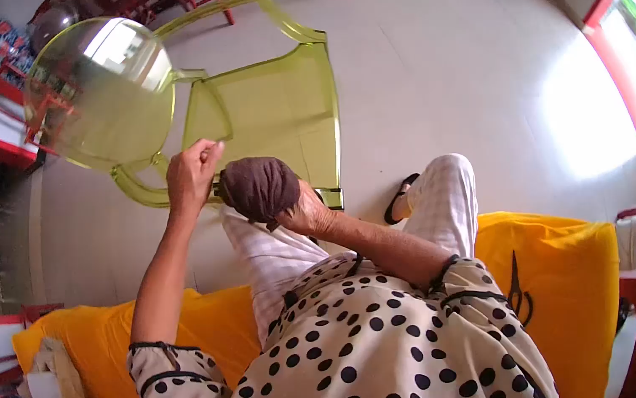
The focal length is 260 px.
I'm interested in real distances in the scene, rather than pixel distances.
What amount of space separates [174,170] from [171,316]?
21.1 cm

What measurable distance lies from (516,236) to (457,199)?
0.176 metres

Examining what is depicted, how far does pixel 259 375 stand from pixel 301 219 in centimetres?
21.4

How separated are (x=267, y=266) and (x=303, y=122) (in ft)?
2.637

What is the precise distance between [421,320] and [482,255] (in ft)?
1.120

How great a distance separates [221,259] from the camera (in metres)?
1.147

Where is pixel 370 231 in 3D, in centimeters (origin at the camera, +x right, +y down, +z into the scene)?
(7.7, 4.6, 37.1)

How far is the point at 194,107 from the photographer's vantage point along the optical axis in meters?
0.690

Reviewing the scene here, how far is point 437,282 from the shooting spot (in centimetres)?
30.7

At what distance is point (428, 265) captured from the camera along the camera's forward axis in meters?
0.324

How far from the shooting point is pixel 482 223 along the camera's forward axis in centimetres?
51.2

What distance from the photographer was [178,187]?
13.07 inches

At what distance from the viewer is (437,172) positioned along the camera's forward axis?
53.6cm

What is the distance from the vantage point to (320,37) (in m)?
0.643

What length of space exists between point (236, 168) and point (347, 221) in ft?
0.585

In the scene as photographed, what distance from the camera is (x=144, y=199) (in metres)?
0.397

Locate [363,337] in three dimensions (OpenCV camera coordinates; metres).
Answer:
(0.045, 0.130, 0.216)

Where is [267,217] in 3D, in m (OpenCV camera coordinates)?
(-0.071, 0.026, 0.356)
